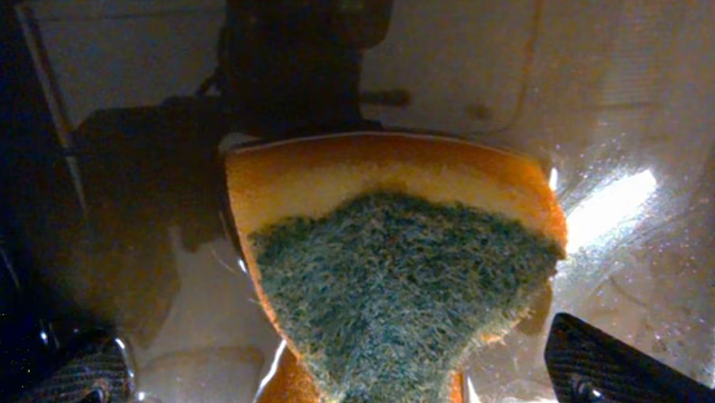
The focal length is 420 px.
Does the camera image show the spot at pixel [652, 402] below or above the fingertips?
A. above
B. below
B. below
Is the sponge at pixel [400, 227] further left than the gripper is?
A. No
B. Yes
A. No
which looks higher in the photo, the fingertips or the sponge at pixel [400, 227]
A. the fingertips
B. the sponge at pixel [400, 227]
B. the sponge at pixel [400, 227]
